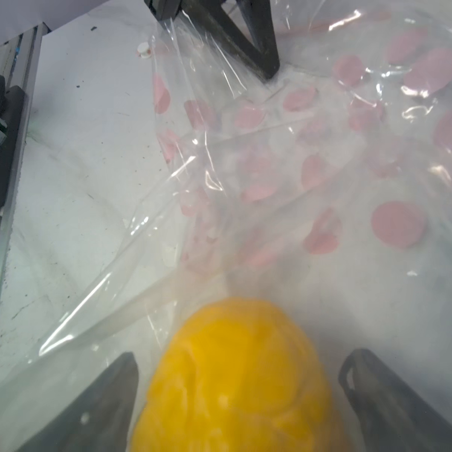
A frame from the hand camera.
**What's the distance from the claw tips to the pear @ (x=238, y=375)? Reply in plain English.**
The separation between the fingertips and the pear @ (x=238, y=375) measures 0.8 in.

